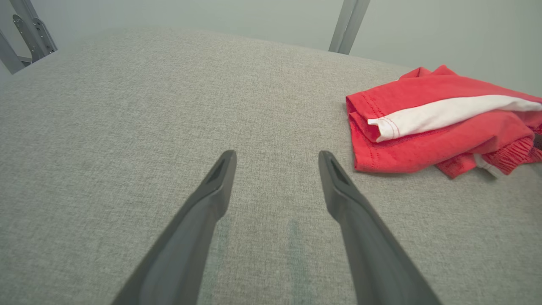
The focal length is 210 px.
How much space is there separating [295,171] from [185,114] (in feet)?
0.384

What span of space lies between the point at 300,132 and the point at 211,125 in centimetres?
8.4

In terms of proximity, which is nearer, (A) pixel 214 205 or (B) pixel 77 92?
(A) pixel 214 205

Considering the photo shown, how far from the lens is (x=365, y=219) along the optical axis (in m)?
0.068

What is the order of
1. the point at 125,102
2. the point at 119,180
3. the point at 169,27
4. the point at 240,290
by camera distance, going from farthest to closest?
the point at 169,27 > the point at 125,102 > the point at 119,180 > the point at 240,290

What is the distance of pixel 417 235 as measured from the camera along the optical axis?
14.8 centimetres

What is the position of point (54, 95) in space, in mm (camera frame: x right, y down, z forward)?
(-219, -51, 200)

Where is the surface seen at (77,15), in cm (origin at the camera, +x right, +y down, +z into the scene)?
(-62.5, -42.5, 63.4)

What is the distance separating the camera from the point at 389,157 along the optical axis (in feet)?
0.566

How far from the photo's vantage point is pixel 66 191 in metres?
0.137

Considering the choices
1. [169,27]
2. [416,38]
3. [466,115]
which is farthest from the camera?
[416,38]

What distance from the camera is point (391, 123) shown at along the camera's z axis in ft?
0.578

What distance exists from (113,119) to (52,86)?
4.16 inches

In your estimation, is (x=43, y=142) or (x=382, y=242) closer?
(x=382, y=242)

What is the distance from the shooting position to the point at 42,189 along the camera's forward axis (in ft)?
0.446

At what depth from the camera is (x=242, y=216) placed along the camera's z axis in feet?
0.466

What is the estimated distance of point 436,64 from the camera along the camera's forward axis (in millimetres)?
680

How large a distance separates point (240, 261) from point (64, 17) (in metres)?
0.971

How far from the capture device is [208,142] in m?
0.178

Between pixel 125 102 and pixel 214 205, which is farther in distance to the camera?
pixel 125 102

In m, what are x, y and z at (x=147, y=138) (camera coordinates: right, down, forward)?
(-0.104, -0.006, 0.174)

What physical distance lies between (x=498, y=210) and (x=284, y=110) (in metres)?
0.212

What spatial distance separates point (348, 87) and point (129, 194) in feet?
0.862
